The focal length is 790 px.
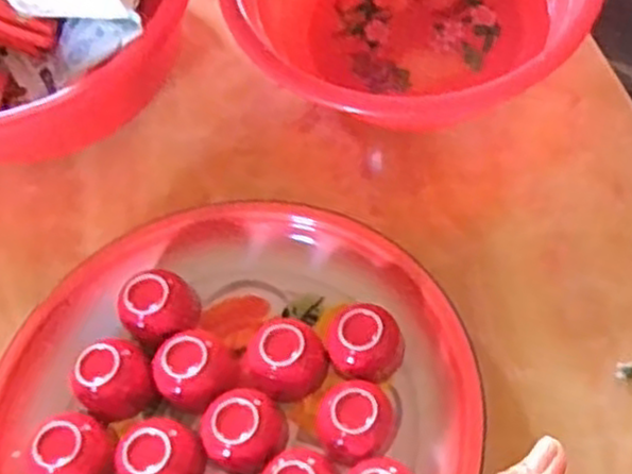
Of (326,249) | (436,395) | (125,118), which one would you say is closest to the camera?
(436,395)

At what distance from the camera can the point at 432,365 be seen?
0.560 meters

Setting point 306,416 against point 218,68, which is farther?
point 218,68

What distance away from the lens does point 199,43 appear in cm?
74.0

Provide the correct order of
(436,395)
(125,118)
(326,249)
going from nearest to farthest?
(436,395), (326,249), (125,118)

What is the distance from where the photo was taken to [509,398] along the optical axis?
1.839 ft

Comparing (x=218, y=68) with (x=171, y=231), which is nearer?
(x=171, y=231)

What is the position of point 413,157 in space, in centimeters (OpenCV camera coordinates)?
(8.4, -6.7, 66.9)

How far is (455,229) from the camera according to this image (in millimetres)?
628

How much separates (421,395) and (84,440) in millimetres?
230

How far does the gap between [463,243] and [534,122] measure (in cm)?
13.5

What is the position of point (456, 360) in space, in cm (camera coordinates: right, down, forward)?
(9.9, 8.8, 54.7)

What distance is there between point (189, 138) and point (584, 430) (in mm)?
403

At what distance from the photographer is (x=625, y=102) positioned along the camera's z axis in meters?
0.665

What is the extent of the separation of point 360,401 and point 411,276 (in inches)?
4.10

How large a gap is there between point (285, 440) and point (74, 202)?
0.907 ft

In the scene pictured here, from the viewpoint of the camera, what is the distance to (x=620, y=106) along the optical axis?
2.181ft

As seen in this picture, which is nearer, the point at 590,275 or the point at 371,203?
the point at 590,275

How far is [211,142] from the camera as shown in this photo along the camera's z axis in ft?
2.292

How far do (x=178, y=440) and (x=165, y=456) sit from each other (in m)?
0.018

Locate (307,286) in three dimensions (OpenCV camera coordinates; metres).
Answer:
(-0.005, 0.039, 0.620)

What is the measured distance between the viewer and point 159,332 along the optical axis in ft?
1.962

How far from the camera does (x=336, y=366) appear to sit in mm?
568
